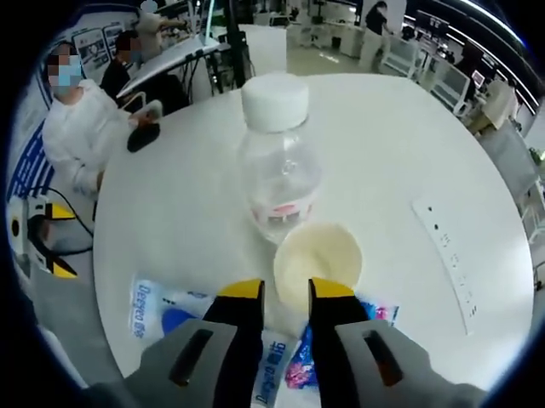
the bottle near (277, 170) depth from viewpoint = 0.099 m
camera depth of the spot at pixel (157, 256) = 0.200 m
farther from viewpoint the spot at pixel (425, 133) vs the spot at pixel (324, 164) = the spot at pixel (425, 133)
